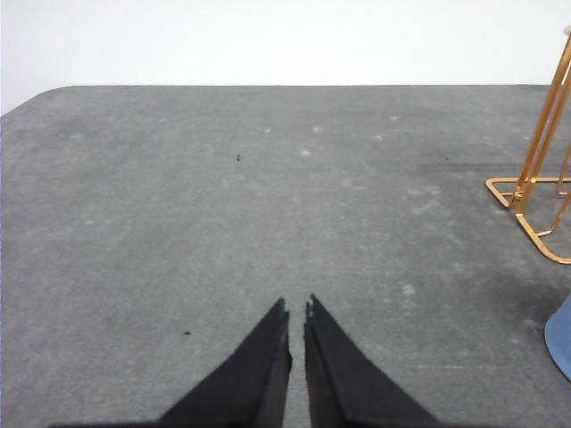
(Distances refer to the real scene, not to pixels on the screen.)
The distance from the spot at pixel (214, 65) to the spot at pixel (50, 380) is 22 in.
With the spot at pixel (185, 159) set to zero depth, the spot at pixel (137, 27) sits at 7 in.
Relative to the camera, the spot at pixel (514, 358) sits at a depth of 9 in.
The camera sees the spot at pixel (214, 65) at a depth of 26 in.
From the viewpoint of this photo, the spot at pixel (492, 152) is 19 in away.
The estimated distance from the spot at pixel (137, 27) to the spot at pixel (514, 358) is 26 in.
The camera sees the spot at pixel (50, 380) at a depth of 9 in.
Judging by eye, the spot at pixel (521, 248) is 13 in from the camera.
